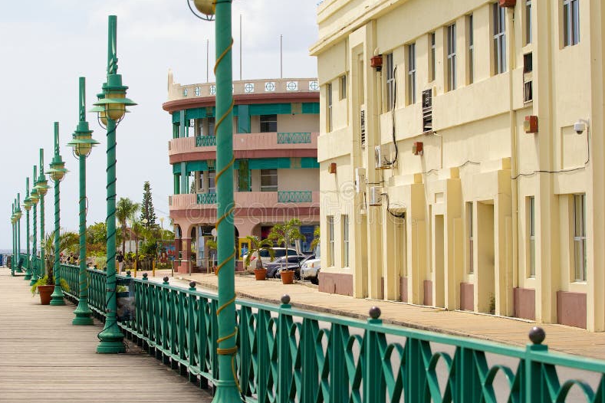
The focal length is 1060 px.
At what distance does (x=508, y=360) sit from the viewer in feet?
20.5

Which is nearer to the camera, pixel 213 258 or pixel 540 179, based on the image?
pixel 540 179

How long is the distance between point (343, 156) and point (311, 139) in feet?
99.3

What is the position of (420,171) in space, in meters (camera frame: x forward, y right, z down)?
(30.04, 3.35, -0.86)

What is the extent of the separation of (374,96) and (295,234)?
20544mm

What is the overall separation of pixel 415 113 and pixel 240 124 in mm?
38960

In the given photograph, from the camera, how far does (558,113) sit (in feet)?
71.7

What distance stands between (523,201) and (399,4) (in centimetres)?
979

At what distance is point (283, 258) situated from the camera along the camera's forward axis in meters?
58.3

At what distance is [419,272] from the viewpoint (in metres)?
29.9

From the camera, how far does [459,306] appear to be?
27.0 metres

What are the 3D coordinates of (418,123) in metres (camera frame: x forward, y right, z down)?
(30.04, 3.29, -2.21)

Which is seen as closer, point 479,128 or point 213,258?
point 479,128

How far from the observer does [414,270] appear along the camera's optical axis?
29.9 metres

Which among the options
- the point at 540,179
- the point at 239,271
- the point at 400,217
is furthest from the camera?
the point at 239,271

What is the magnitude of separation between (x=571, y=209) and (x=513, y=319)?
125 inches

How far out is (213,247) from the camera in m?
67.2

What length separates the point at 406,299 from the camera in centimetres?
3106

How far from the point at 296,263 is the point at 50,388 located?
45.6 meters

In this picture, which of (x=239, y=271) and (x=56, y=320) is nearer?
(x=56, y=320)

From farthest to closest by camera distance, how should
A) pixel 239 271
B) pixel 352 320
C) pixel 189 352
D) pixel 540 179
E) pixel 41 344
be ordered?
pixel 239 271 → pixel 540 179 → pixel 41 344 → pixel 189 352 → pixel 352 320

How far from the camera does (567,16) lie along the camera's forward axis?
71.6ft

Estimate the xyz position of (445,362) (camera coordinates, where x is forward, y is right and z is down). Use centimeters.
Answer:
(660, 89, 101)
